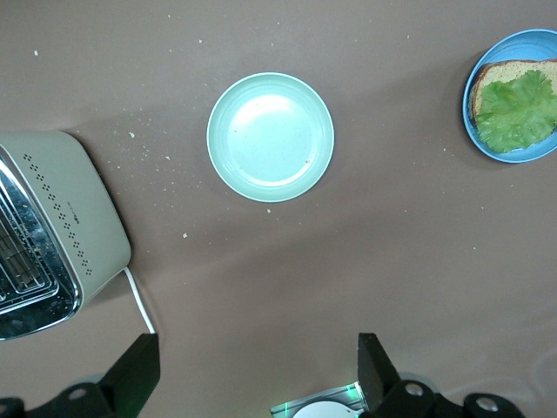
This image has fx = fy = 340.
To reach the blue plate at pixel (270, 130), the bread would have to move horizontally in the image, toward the left.
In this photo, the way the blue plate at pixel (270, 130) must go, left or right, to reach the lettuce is right.
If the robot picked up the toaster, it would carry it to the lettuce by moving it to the right in the frame.
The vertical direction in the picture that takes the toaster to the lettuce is up.
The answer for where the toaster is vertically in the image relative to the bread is down.
